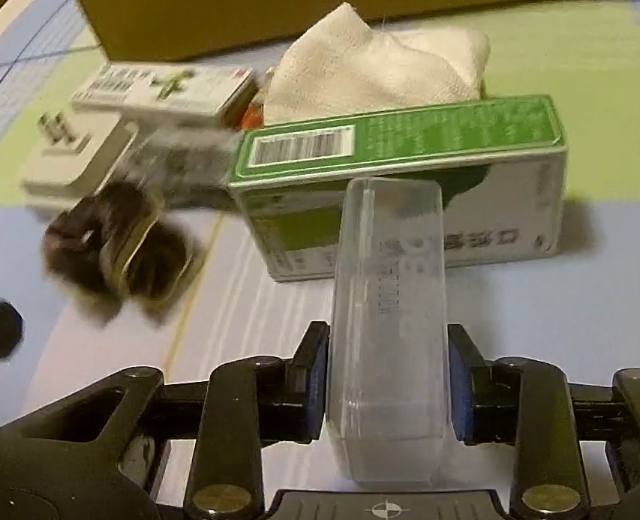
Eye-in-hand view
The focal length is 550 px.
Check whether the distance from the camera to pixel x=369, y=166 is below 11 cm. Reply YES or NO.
NO
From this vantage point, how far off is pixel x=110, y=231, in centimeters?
23.6 cm
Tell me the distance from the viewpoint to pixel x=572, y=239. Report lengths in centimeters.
20.6 cm
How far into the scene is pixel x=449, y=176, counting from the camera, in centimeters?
15.6 cm
